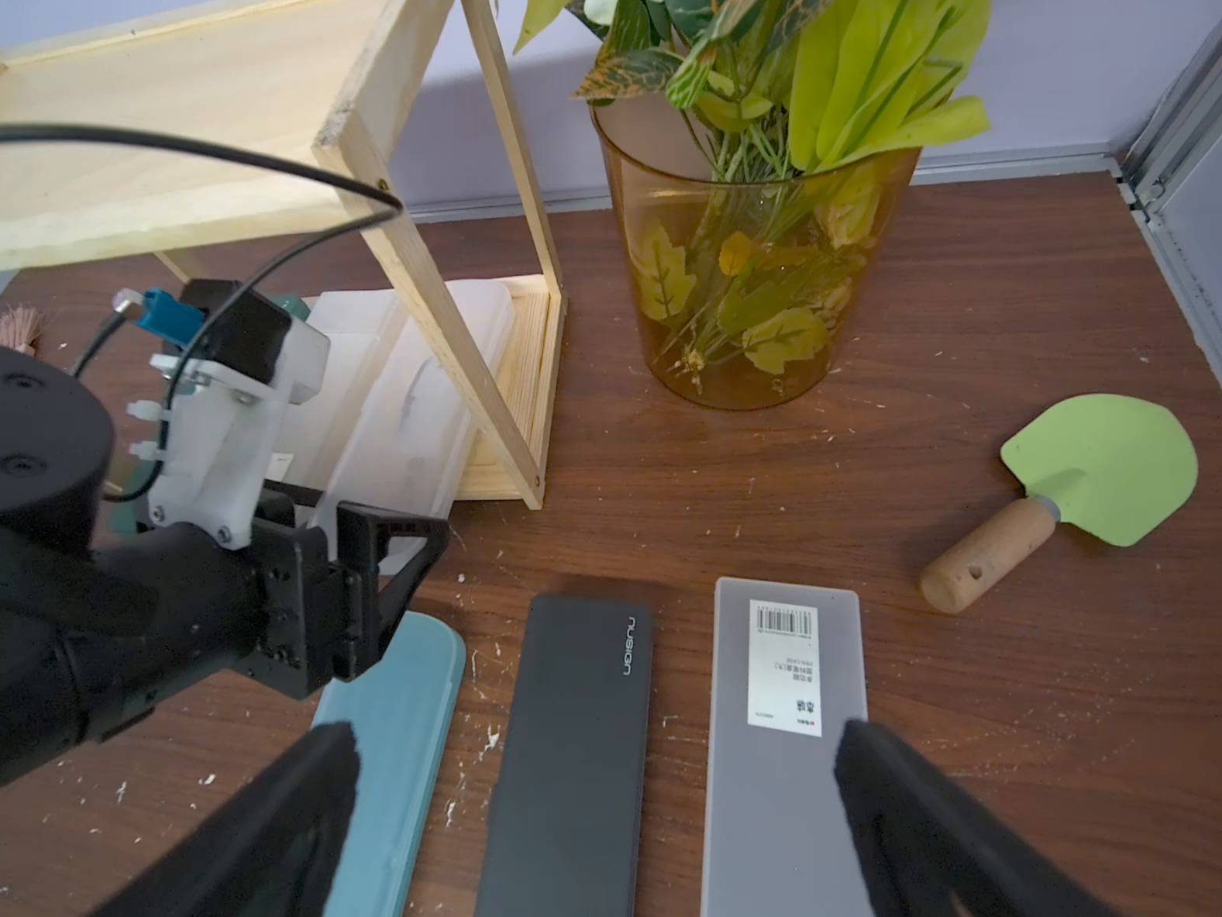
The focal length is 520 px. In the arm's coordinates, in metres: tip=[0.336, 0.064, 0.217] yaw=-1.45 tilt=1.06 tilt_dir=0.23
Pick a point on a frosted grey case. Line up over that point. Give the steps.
Frosted grey case: at (777, 841)
Spot straight below the gripper: (653, 803)
Gap right in the image ≈ 0.054 m
Gap up in the image ≈ -0.014 m
Image right, in the arm's axes = (cos(yaw), sin(yaw)) = (cos(-1.45), sin(-1.45)) = (0.121, -0.993)
Image up, in the arm's axes = (-sin(yaw), cos(yaw)) = (0.993, 0.121)
Move = gap right × image right + gap up × image up = 0.054 × (0.121, -0.993) + (-0.014) × (0.993, 0.121) = (-0.007, -0.055) m
Goal = tip + move = (0.336, 0.064) + (-0.007, -0.055) = (0.329, 0.009) m
Length of the move = √((-0.007)² + (-0.055)²) = 0.055 m
Lined up already (within 0.02 m)? 0.055 ≥ 0.02, so no
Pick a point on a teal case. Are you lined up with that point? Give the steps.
Teal case: at (394, 705)
Spot straight below the gripper: (653, 803)
Gap right in the image ≈ -0.140 m
Gap up in the image ≈ 0.042 m
Image right, in the arm's axes = (cos(yaw), sin(yaw)) = (cos(-1.45), sin(-1.45)) = (0.121, -0.993)
Image up, in the arm's axes = (-sin(yaw), cos(yaw)) = (0.993, 0.121)
Move = gap right × image right + gap up × image up = -0.140 × (0.121, -0.993) + 0.042 × (0.993, 0.121) = (0.025, 0.144) m
Goal = tip + move = (0.336, 0.064) + (0.025, 0.144) = (0.361, 0.208) m
Length of the move = √(0.025² + 0.144²) = 0.146 m
Lined up (within 0.02 m)? 0.146 ≥ 0.02, so no
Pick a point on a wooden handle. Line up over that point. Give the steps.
Wooden handle: at (999, 544)
Spot straight below the gripper: (653, 803)
Gap right in the image ≈ 0.183 m
Gap up in the image ≈ 0.103 m
Image right, in the arm's axes = (cos(yaw), sin(yaw)) = (cos(-1.45), sin(-1.45)) = (0.121, -0.993)
Image up, in the arm's axes = (-sin(yaw), cos(yaw)) = (0.993, 0.121)
Move = gap right × image right + gap up × image up = 0.183 × (0.121, -0.993) + 0.103 × (0.993, 0.121) = (0.124, -0.169) m
Goal = tip + move = (0.336, 0.064) + (0.124, -0.169) = (0.460, -0.105) m
Length of the move = √(0.124² + (-0.169)²) = 0.210 m
Lined up already (within 0.02 m)? 0.210 ≥ 0.02, so no
